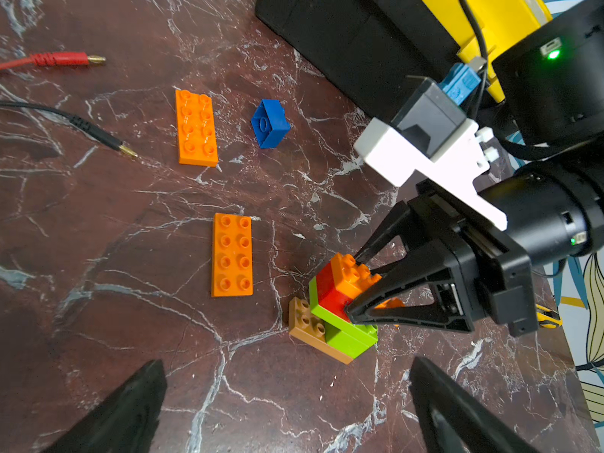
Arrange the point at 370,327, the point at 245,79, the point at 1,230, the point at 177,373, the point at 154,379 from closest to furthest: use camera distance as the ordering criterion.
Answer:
the point at 154,379 → the point at 1,230 → the point at 177,373 → the point at 370,327 → the point at 245,79

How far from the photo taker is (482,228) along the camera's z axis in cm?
14.3

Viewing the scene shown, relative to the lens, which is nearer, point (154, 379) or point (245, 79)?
point (154, 379)

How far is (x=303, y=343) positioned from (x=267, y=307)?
0.043 meters

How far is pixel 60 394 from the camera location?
0.365ft

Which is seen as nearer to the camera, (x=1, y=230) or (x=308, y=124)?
(x=1, y=230)

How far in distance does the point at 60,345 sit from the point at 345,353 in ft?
0.564

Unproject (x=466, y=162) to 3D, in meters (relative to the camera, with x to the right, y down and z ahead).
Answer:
(0.087, -0.032, 0.140)

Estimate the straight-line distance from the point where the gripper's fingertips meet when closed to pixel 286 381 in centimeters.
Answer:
11.0

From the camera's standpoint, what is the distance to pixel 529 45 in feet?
0.467

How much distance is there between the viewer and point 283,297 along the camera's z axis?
0.202 metres

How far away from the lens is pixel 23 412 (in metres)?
0.103

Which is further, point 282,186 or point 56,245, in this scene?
point 282,186

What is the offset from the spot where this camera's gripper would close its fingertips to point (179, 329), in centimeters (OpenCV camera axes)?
(-6.8, 0.8, 5.4)

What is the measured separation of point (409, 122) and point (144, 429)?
161 millimetres

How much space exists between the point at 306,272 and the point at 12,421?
0.595 feet

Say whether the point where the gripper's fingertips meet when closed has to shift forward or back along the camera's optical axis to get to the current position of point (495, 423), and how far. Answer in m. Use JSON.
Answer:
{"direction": "back", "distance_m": 0.029}

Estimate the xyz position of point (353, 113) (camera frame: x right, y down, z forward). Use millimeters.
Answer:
(64, -134, 327)

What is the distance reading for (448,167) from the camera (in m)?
0.137

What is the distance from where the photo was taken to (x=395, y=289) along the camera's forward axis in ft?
0.523

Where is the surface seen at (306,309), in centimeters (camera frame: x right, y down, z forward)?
(0.3, 5.9, 19.5)

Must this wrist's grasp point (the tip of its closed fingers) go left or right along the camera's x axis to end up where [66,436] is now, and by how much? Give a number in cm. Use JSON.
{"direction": "left", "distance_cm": 5.1}

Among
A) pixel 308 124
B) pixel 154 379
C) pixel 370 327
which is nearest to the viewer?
pixel 154 379

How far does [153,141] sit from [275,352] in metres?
0.162

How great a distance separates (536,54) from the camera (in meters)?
0.142

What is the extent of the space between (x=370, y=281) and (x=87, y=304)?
166mm

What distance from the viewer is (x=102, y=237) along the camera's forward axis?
13.4cm
